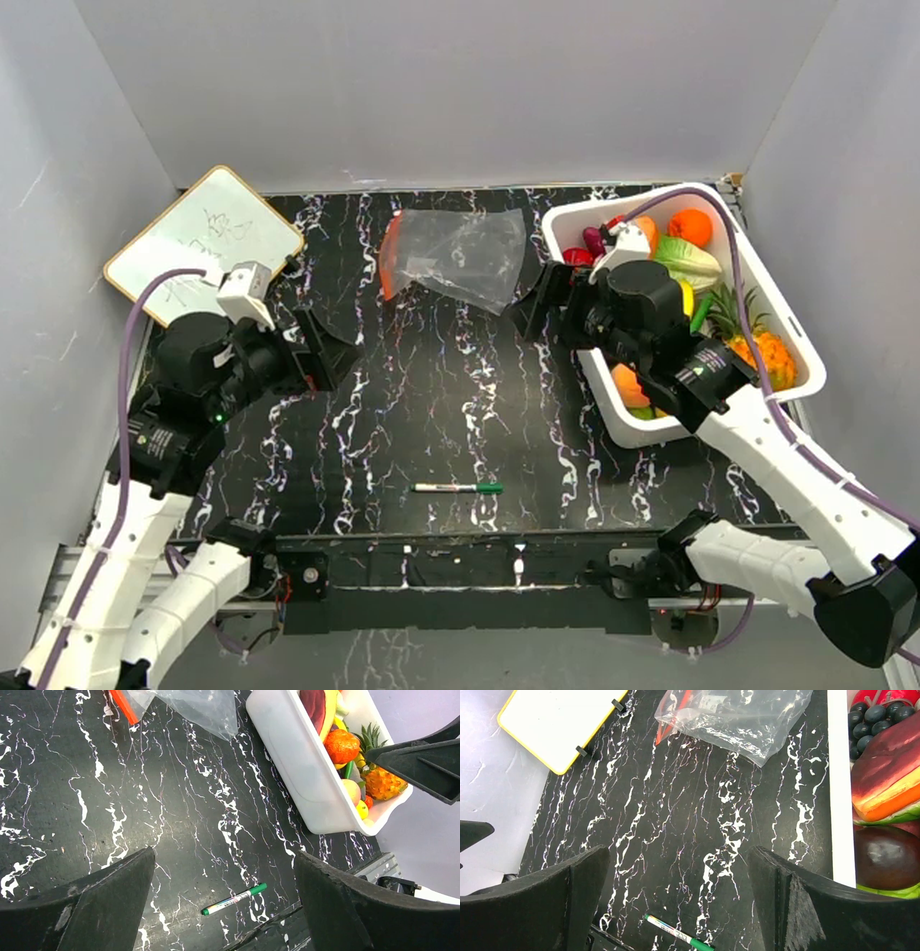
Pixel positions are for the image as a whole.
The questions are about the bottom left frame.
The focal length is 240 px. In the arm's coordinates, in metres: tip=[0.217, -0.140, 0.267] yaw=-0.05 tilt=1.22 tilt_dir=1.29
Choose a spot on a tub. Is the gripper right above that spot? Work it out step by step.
Tub: at (304, 771)
Going straight down, the gripper lands at: (137, 873)
Offset right in the picture ≈ 0.299 m
Offset up in the picture ≈ 0.216 m
Picture right, in the arm's axes = (cos(yaw), sin(yaw)) = (cos(-0.05), sin(-0.05)) = (0.999, -0.050)
Picture up, in the arm's axes = (-sin(yaw), cos(yaw)) = (0.050, 0.999)
Move = offset right × picture right + offset up × picture up = 0.299 × (0.999, -0.050) + 0.216 × (0.050, 0.999) = (0.310, 0.201) m
Target = tip + move = (0.217, -0.140) + (0.310, 0.201) = (0.527, 0.061) m
Length of the move = √(0.310² + 0.201²) = 0.369 m
Lined up (within 0.02 m)? 0.369 ≥ 0.02, so no
